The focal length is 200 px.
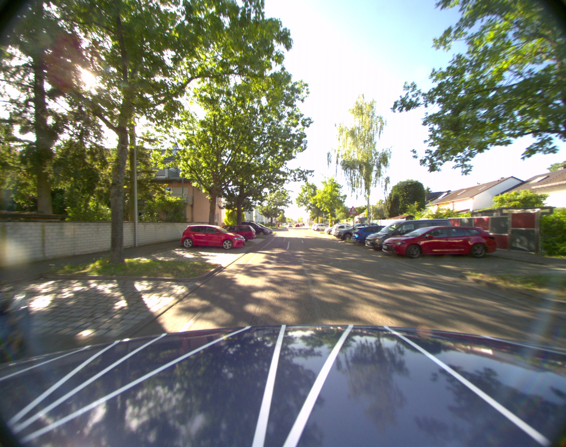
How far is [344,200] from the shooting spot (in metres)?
32.2

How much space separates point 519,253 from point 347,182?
32.6ft

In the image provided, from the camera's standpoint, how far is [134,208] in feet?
39.0

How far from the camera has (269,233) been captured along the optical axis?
2660 centimetres

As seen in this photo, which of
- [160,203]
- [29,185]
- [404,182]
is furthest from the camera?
[404,182]

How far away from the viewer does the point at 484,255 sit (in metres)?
8.68

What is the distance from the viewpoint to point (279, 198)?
70377mm

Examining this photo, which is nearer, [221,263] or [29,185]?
[221,263]

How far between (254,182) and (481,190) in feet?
118

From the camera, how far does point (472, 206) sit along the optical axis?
30815mm

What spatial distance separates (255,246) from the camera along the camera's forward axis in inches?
582

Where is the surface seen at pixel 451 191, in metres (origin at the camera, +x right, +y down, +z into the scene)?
(37.20, -7.70, 44.18)

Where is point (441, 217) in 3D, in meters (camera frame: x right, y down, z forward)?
(14.14, -0.73, 17.89)

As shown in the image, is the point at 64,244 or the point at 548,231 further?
the point at 548,231

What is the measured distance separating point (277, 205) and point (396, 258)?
183ft

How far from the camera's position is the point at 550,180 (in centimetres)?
2498

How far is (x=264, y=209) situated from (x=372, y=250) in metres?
47.9

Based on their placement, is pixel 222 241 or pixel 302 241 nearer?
pixel 222 241

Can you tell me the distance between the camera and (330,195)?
1316 inches

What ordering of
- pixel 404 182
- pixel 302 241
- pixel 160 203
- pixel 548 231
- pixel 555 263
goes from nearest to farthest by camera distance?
pixel 555 263 → pixel 548 231 → pixel 160 203 → pixel 302 241 → pixel 404 182

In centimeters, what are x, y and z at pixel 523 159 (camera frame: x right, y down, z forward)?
(621, -170, 515)

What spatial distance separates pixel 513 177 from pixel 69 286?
47.4 meters

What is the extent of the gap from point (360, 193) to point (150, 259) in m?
16.9
